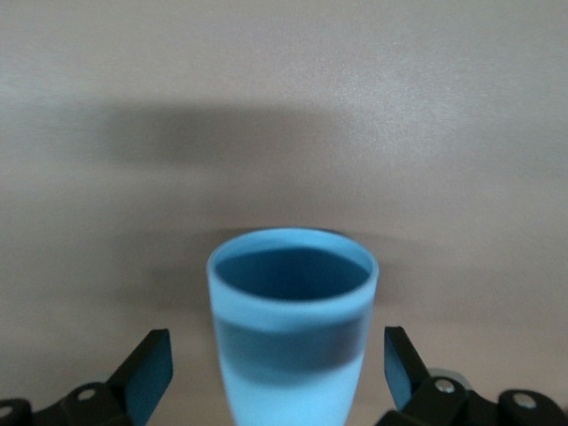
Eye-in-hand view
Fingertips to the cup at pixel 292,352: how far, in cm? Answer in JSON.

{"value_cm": 1.1}

